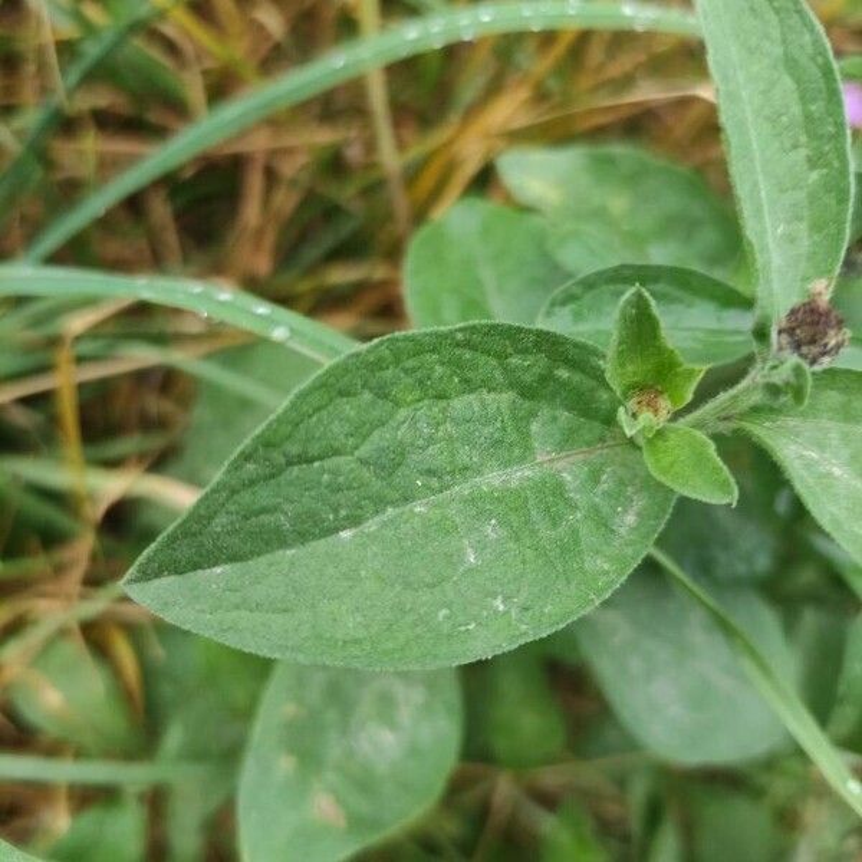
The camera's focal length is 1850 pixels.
Q: How far is it from the plant stem at x=727, y=404 over to the green leaf at x=414, y=509, in cm? Roughly is fine. Leave out the unit.
A: 4
Q: I want to know how far the pair of opposite leaf at x=660, y=400 is from the camera. [cm] Roughly is fine. Leave out the unit.
A: 21
Q: Find how much deeper pixel x=443, y=714 is than the leaf midrib at x=401, y=507 in this image. [cm] Roughly is fine. Leave out the unit.
A: 5
Q: Say whether the green leaf at x=414, y=509 is located less than 9.6 cm from the camera that shot this. (yes/no)
A: No
Q: What's the range from the camera to pixel x=545, y=504, in cm? Roughly is fine. Leave out the unit.
A: 21
